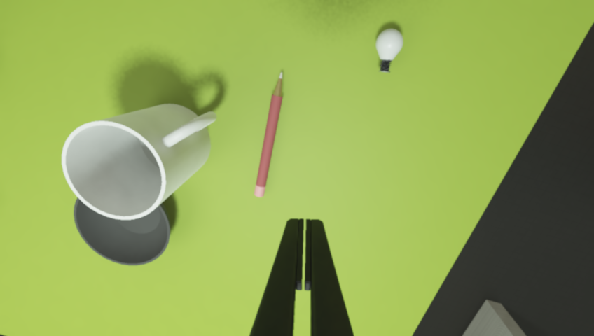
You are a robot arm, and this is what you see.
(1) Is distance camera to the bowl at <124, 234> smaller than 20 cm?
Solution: no
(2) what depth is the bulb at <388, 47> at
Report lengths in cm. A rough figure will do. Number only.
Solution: 27
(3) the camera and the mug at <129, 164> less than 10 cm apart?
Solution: no
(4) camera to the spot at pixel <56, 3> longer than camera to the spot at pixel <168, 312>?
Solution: no
